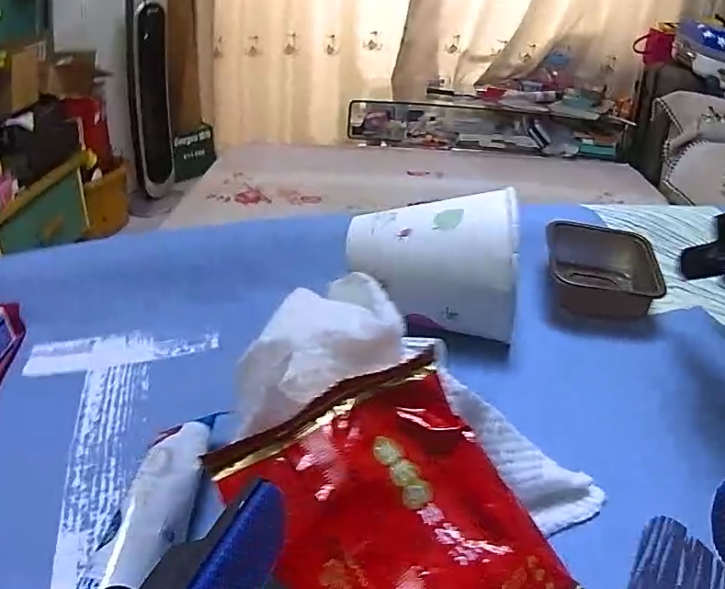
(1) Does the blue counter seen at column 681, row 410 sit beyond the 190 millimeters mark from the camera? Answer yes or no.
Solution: Yes.
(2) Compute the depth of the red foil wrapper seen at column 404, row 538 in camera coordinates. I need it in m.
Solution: 0.156 meters.
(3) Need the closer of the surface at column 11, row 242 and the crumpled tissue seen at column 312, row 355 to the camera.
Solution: The crumpled tissue seen at column 312, row 355.
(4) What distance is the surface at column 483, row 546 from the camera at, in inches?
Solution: 6.1 inches.
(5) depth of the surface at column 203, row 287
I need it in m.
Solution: 0.328 meters.
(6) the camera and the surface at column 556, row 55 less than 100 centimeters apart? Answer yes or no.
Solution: No.
